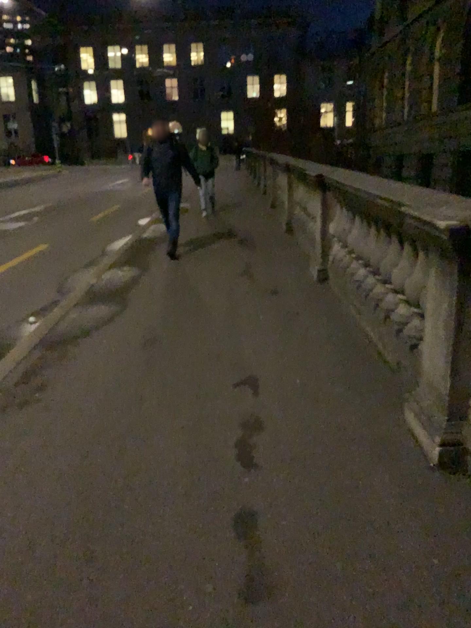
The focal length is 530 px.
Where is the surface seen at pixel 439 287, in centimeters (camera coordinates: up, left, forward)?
(9, -89, 228)

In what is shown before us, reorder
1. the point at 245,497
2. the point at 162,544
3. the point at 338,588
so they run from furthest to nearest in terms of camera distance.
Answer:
the point at 245,497 → the point at 162,544 → the point at 338,588

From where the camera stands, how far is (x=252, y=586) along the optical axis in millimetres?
1759

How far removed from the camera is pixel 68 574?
188 centimetres

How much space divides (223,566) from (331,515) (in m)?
0.47

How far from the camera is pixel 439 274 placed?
2.29 meters

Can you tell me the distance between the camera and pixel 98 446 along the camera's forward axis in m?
2.68

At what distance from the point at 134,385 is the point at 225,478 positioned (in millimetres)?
1197

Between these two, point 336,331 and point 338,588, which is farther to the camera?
point 336,331

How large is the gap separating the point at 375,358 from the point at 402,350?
253 millimetres

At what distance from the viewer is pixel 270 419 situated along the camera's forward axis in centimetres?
282

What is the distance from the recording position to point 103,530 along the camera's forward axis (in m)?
2.09

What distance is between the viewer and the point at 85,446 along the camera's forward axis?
269 cm

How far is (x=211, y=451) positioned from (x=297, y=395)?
70cm

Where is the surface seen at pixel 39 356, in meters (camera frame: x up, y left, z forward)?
(-0.37, 1.47, 3.97)

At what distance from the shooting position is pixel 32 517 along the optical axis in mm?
2191

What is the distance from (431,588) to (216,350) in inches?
91.9

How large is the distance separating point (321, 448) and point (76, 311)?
3199 millimetres

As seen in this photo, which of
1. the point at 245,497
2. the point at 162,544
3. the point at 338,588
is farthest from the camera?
the point at 245,497

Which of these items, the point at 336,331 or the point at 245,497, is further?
the point at 336,331

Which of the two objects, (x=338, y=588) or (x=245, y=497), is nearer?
(x=338, y=588)

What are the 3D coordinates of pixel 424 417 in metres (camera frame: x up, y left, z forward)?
(-0.48, -0.84, 2.32)

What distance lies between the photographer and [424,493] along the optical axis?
2121mm
